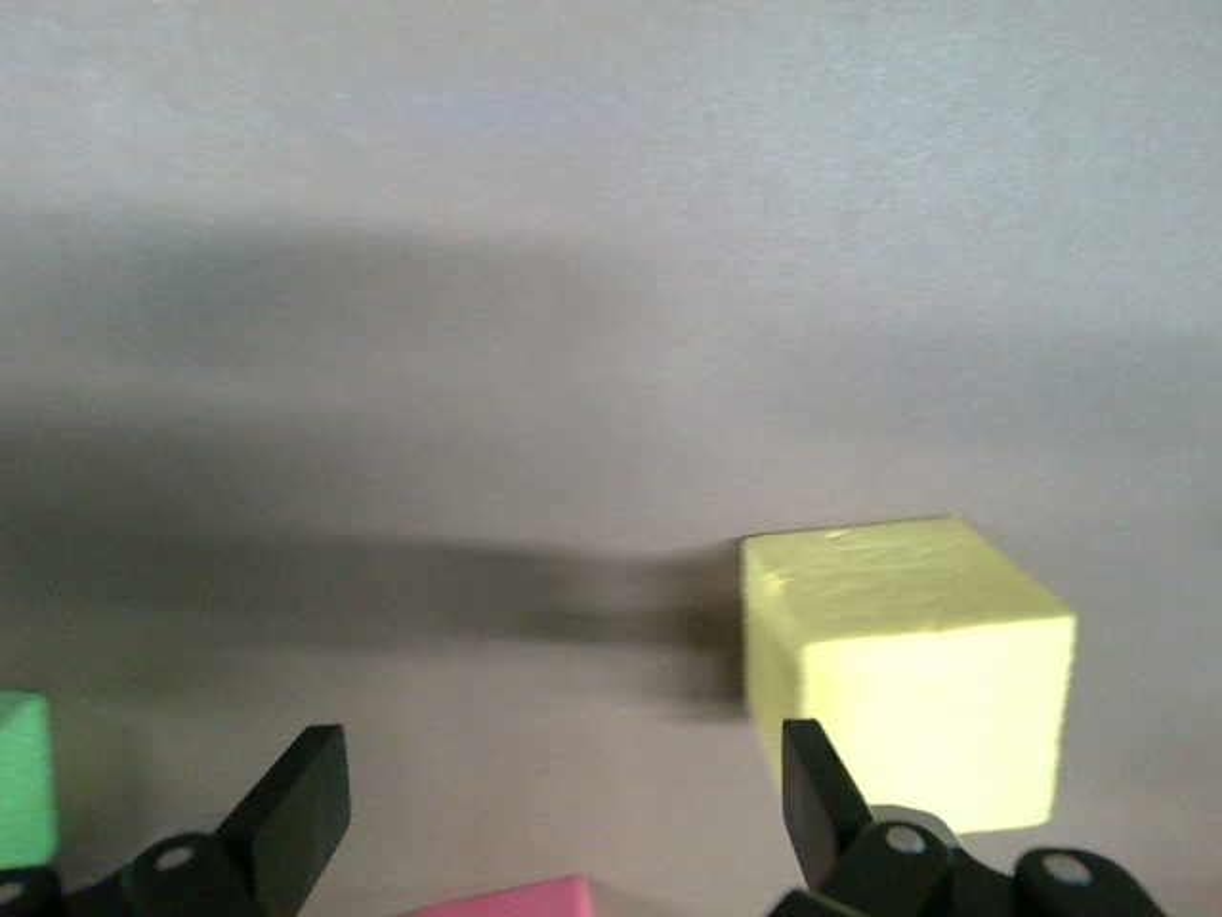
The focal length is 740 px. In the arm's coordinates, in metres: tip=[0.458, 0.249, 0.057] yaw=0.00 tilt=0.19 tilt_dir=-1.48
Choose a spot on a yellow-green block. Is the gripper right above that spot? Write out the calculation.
Yellow-green block: pixel (902, 635)
Where the gripper would land: (573, 602)
Error right in the picture ≈ 0.078 m
Error up in the picture ≈ 0.016 m (as if seen from straight overhead; perspective puts the point's pixel below the landing spot)
Picture right, in the arm's axes = (cos(yaw), sin(yaw)) = (cos(0.00), sin(0.00)) = (1.000, 0.000)
Picture up, in the arm's axes = (-sin(yaw), cos(yaw)) = (0.000, 1.000)
Move = error right × picture right + error up × picture up = 0.078 × (1.000, 0.000) + 0.016 × (0.000, 1.000) = (0.078, 0.016) m
Target = tip + move = (0.458, 0.249) + (0.078, 0.016) = (0.536, 0.265) m
Distance to move = √(0.078² + 0.016²) = 0.080 m
Lined up (within 0.02 m)? 0.080 ≥ 0.02, so no
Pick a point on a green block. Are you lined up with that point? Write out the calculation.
Green block: pixel (35, 778)
Where the gripper would land: (573, 602)
Error right in the picture ≈ -0.168 m
Error up in the picture ≈ -0.054 m
Picture right, in the arm's axes = (cos(yaw), sin(yaw)) = (cos(0.00), sin(0.00)) = (1.000, 0.000)
Picture up, in the arm's axes = (-sin(yaw), cos(yaw)) = (0.000, 1.000)
Move = error right × picture right + error up × picture up = -0.168 × (1.000, 0.000) + (-0.054) × (0.000, 1.000) = (-0.168, -0.054) m
Target = tip + move = (0.458, 0.249) + (-0.168, -0.054) = (0.290, 0.195) m
Distance to move = √((-0.168)² + (-0.054)²) = 0.176 m
Lined up (within 0.02 m)? 0.176 ≥ 0.02, so no
